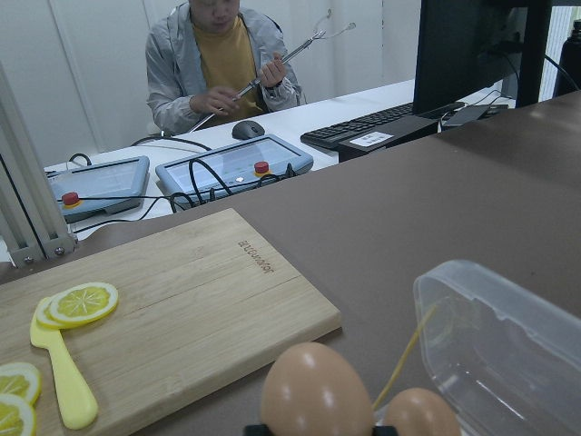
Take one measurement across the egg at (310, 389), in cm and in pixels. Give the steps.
True size ≈ 3.7 cm
Opposite edges: (263, 389), (365, 389)
Size in pixels = 365 - 263 = 102 px
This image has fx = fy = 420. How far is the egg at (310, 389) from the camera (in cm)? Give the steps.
Distance = focal length * true size / size in pixels = 420 * 3.7 / 102 = 15.2 cm
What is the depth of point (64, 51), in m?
2.064
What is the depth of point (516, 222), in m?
0.478
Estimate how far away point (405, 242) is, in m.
0.467
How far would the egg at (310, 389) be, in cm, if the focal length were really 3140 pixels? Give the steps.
Distance = focal length * true size / size in pixels = 3140 * 3.7 / 102 = 113.9 cm
